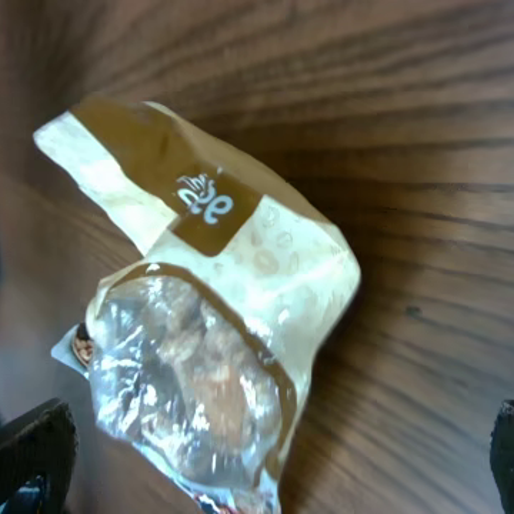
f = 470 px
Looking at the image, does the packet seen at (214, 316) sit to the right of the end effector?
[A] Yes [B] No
[B] No

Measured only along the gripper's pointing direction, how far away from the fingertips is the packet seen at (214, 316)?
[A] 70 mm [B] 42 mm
[B] 42 mm

